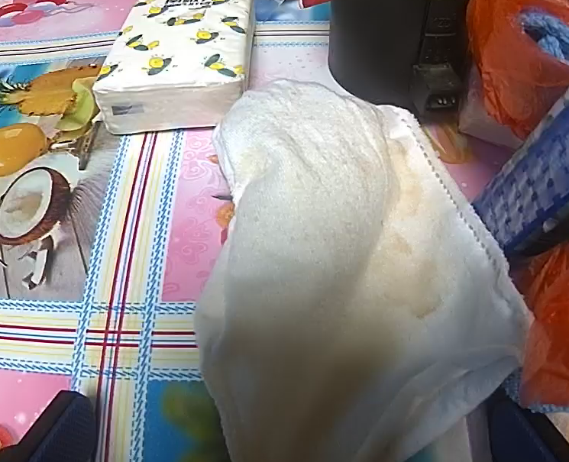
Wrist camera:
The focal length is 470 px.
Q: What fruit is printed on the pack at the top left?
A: Yellow lemons
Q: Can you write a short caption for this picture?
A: A rumpled off-white cloth lies on a colourful patterned table covering, with other household items around it.
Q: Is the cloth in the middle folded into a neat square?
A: No, it's loosely bunched up.
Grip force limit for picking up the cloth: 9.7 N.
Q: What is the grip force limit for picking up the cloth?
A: 9.7 N
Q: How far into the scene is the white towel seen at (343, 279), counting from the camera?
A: Roughly 0.108 m from the viewpoint.
